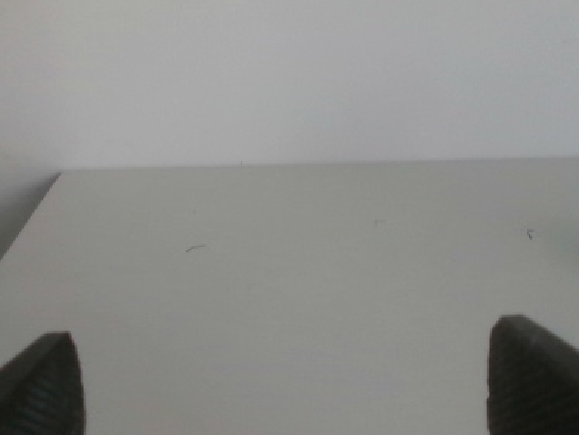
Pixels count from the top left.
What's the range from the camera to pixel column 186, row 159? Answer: approx. 25.2 inches
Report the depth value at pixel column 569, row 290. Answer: approx. 17.7 inches
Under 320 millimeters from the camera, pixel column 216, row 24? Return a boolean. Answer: false
